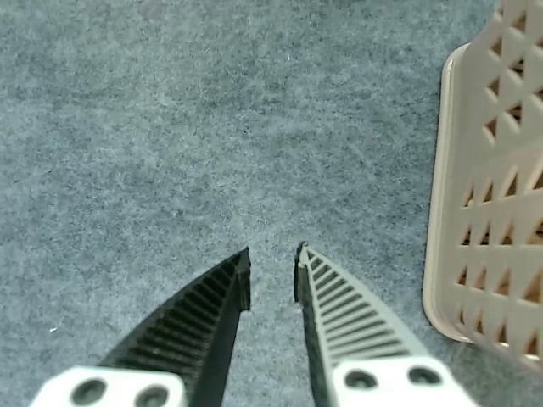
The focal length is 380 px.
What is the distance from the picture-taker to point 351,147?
0.190 m

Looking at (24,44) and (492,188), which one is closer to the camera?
(492,188)

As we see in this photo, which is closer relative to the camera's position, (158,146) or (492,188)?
(492,188)

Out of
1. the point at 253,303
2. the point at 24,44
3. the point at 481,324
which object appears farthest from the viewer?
the point at 24,44

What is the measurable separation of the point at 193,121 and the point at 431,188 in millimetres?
123

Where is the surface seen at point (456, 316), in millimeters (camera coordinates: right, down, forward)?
(73, 44, 151)

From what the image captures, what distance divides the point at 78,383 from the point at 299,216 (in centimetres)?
13.0

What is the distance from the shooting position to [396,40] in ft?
0.639

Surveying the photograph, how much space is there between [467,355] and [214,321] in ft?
0.444

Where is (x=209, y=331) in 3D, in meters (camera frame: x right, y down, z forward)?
(-0.015, 0.031, 0.093)

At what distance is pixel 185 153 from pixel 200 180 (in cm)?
1.6

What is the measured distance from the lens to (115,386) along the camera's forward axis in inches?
2.81

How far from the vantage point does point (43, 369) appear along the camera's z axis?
18.8cm

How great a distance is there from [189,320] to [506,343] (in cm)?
9.7

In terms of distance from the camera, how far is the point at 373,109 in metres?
0.192

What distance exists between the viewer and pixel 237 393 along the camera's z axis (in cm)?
18.0

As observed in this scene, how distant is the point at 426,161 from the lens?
0.187 meters

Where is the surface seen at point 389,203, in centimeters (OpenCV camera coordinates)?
(5.7, 0.0, 18.6)

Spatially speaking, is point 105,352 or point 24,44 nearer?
point 105,352

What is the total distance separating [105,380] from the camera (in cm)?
7.3

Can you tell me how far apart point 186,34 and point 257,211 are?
0.335ft

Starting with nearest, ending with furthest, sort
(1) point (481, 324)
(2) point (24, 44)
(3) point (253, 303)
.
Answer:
(1) point (481, 324) < (3) point (253, 303) < (2) point (24, 44)

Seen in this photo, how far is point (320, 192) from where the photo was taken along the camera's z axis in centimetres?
18.9
